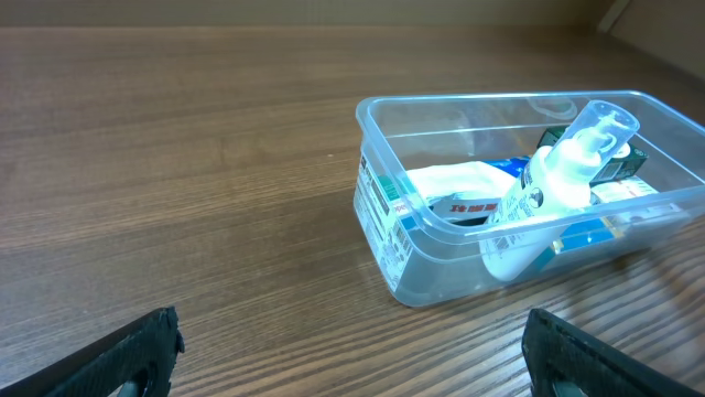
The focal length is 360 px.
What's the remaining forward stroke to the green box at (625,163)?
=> 229 mm.
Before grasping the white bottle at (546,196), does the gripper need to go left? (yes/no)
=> No.
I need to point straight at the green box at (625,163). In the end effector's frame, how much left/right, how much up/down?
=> Right 244 mm; down 39 mm.
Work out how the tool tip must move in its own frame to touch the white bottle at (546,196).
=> Right 123 mm; down 25 mm; forward 133 mm.
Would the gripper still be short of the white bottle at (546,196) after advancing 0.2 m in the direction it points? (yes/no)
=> No.
